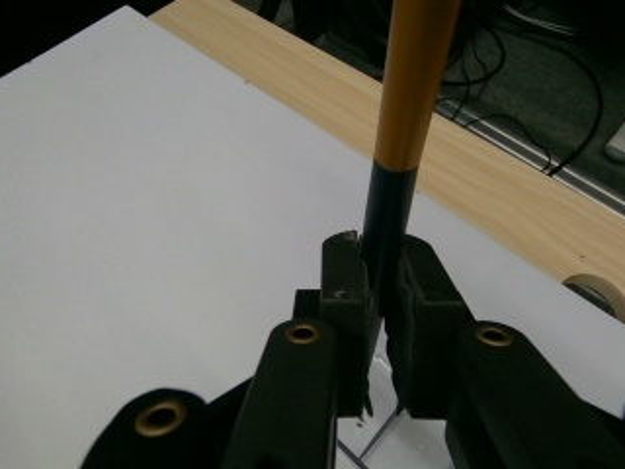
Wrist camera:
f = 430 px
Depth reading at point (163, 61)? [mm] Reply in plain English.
The camera depth at point (163, 61) is 437 mm.
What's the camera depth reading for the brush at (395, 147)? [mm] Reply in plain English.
Measured from the camera, the brush at (395, 147) is 72 mm away.
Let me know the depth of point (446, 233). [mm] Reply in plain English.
Seen from the camera, point (446, 233) lies at a depth of 312 mm.
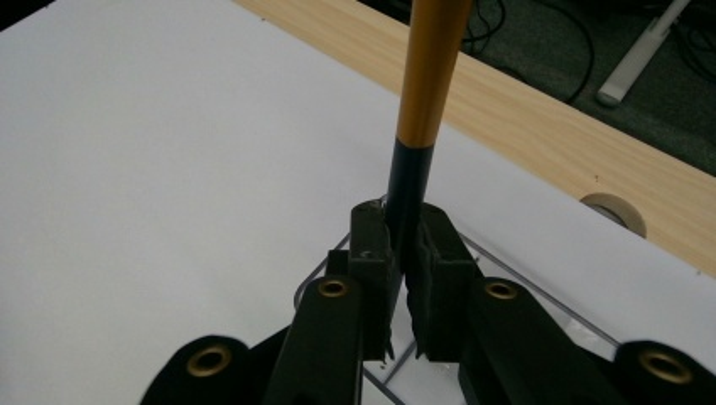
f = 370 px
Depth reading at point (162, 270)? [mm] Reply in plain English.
The camera depth at point (162, 270) is 249 mm.
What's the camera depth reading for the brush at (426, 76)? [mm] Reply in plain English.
Measured from the camera, the brush at (426, 76) is 63 mm away.
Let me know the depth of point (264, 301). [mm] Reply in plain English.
Seen from the camera, point (264, 301) lies at a depth of 235 mm.
